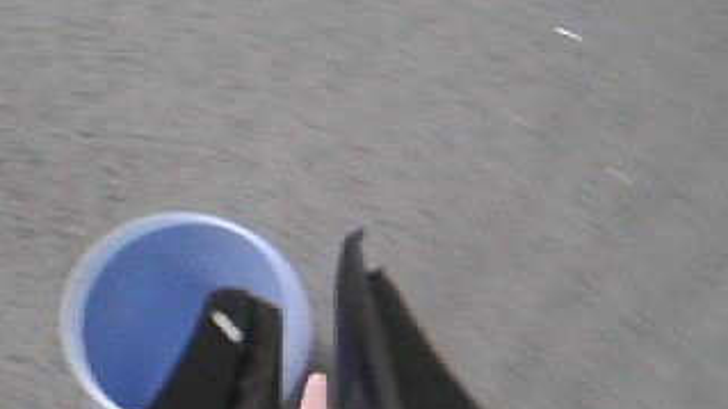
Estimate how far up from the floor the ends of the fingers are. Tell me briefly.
The fingertips are 0.342 m off the floor.

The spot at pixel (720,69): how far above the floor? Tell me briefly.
Measured up from the floor, the spot at pixel (720,69) is at 0.000 m.

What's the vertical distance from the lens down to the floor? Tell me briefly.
The camera is 0.452 m above the floor.

